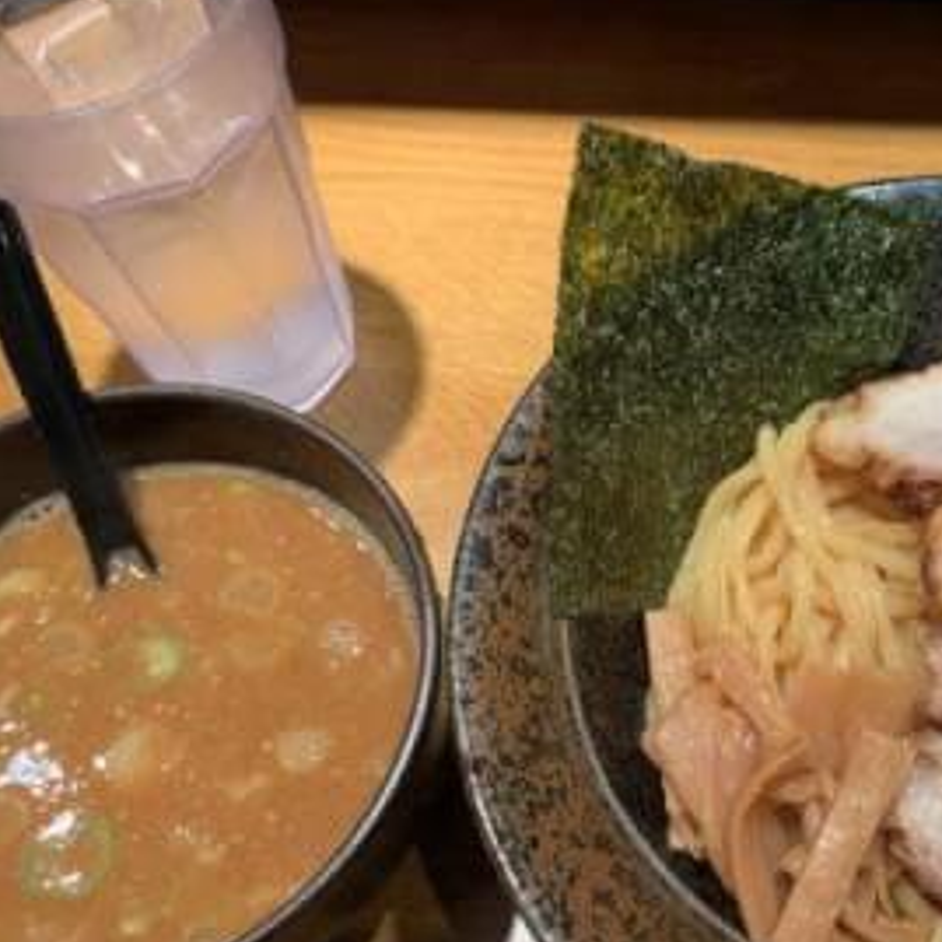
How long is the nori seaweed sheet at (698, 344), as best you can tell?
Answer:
104 mm end to end.
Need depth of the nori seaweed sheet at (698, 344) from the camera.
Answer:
I'd say 469 mm.
